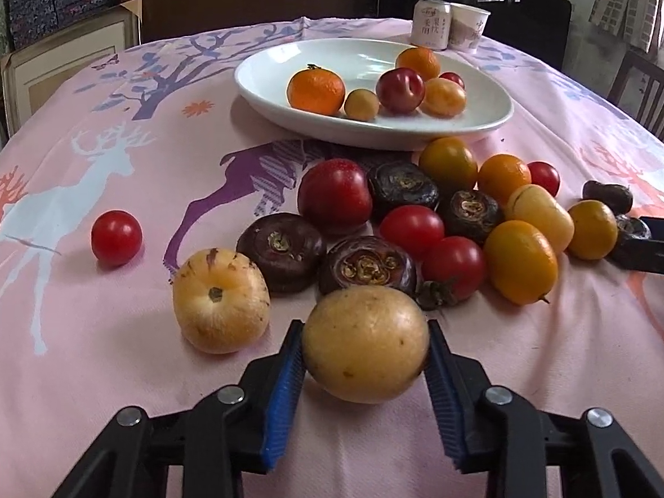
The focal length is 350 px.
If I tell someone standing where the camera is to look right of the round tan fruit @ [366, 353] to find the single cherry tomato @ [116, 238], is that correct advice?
no
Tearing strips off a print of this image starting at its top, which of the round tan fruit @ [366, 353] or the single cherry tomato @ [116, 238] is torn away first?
the single cherry tomato
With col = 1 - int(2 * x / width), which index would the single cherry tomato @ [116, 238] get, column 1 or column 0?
column 1
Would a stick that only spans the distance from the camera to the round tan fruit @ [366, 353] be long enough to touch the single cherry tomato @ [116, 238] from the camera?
no
